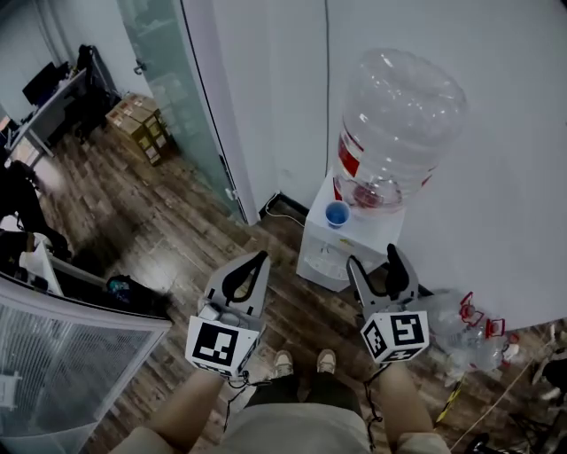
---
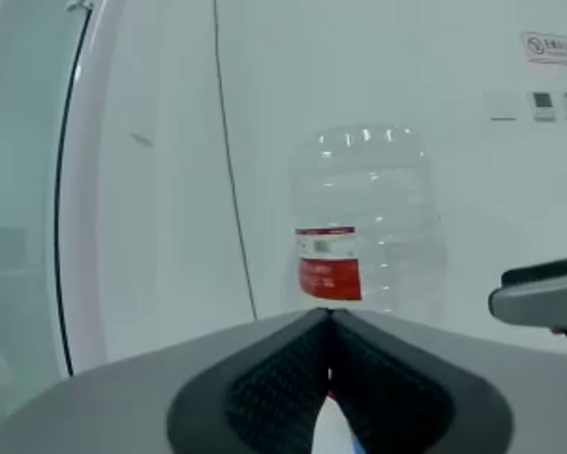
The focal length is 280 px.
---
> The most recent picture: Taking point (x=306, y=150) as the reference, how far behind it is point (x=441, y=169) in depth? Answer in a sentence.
The distance from the camera to point (x=441, y=169) exceeds that to point (x=306, y=150) by 232 millimeters.
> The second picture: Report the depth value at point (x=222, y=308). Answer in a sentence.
Measured from the camera, point (x=222, y=308) is 736 millimeters away.
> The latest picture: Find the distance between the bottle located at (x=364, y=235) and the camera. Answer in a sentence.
The camera sees the bottle located at (x=364, y=235) at a depth of 361 millimeters.
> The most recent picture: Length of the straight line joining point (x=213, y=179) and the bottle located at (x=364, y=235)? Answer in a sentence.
Point (x=213, y=179) and the bottle located at (x=364, y=235) are 492 millimeters apart.
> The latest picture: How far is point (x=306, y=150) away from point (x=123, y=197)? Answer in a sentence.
Measured point to point, point (x=306, y=150) and point (x=123, y=197) are 480 millimeters apart.
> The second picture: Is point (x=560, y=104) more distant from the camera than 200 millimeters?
yep
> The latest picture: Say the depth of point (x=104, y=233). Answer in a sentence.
In camera coordinates, point (x=104, y=233) has a depth of 584 millimeters.
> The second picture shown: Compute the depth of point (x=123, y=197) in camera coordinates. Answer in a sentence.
The distance between the lens and point (x=123, y=197) is 640 millimeters.
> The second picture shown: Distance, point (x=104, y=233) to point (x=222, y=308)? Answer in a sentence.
Between point (x=104, y=233) and point (x=222, y=308), the distance is 336 millimeters.
